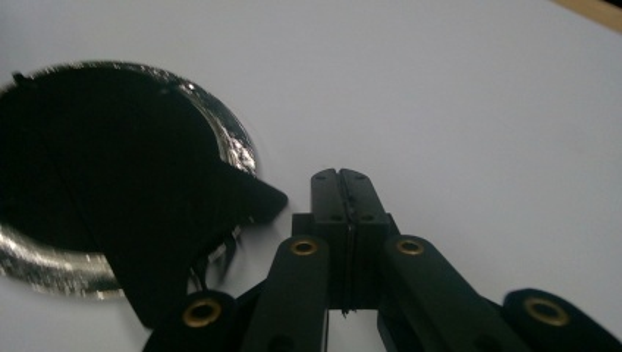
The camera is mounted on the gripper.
depth of the point at 616,132
(in millimetres) A rough figure will do.

190

depth of the point at 467,277
(in millimetres) A rough figure will do.

135

depth of the point at 162,257
(in millimetres) A rough figure will do.

121

depth of the point at 415,81
(in millimetres) A rough figure will do.

211

depth of the point at 508,116
(in millimetres) A rough figure will do.

195

depth of the point at 182,118
(in millimetres) A rough figure will do.

163

